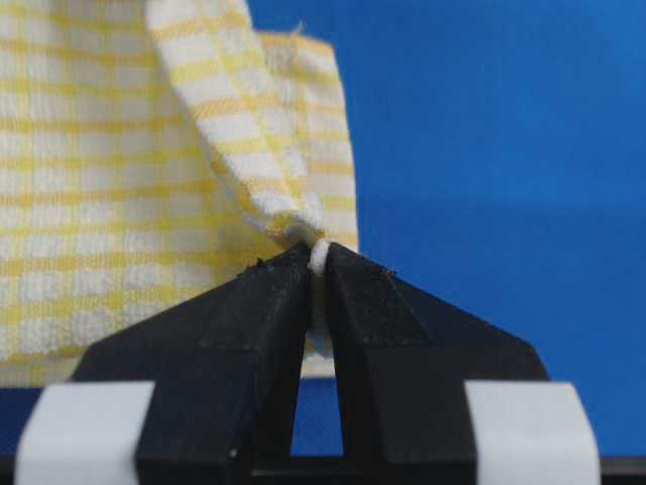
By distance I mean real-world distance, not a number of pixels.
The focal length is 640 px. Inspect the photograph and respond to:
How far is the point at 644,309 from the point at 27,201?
23.8 centimetres

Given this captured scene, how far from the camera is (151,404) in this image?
0.068m

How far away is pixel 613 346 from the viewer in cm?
25.2

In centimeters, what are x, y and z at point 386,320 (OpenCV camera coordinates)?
(1.0, 1.2, 9.0)

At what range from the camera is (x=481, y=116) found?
0.269 metres

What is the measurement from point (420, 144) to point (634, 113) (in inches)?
4.27

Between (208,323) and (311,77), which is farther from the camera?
(311,77)

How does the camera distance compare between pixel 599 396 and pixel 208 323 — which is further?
pixel 599 396

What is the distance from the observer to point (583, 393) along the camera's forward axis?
0.797ft

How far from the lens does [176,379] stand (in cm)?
7.2

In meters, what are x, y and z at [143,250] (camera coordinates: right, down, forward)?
(-0.055, 0.004, 0.210)

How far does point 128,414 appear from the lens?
0.067 m

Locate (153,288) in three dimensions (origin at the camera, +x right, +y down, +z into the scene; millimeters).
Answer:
(-50, 16, 205)

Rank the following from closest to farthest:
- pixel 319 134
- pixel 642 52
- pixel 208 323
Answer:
pixel 208 323, pixel 319 134, pixel 642 52

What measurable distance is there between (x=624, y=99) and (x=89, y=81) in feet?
0.753

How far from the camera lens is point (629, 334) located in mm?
255

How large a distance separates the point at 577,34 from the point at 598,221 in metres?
0.091

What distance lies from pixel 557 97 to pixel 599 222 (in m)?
0.058

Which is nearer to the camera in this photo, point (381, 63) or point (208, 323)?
point (208, 323)

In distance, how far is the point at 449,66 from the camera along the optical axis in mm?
273

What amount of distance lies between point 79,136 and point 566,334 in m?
0.195

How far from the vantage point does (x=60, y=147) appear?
0.716 feet

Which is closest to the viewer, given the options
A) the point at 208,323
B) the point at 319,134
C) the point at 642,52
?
the point at 208,323
